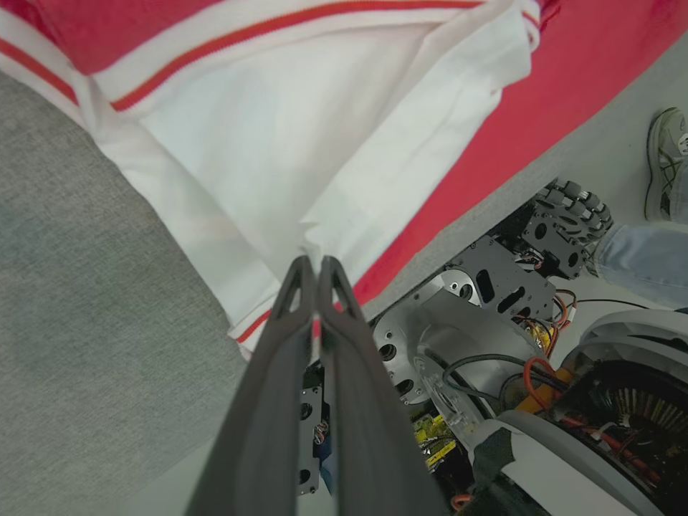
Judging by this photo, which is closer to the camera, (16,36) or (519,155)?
(16,36)

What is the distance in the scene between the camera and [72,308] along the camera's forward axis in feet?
0.420

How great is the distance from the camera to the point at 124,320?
140 millimetres

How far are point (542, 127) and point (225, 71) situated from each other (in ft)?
0.642

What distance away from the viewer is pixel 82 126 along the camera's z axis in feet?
0.360

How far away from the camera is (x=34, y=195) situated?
10.9cm

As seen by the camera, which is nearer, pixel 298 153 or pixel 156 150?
pixel 156 150

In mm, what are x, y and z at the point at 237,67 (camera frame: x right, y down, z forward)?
(-41, -74, 128)

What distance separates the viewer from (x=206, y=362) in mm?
168

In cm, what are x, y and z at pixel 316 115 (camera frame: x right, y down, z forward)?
(-1.2, -6.1, 14.8)

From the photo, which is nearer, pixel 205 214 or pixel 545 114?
pixel 205 214

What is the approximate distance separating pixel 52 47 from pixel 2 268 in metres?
0.079

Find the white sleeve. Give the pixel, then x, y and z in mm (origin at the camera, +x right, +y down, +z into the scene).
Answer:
(307,143), at (-16, -50, 150)

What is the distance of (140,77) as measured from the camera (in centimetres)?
10.7

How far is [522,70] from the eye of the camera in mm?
158

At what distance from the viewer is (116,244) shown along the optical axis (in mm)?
128

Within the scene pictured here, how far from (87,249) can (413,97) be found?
14.1cm

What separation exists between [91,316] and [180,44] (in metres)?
0.111
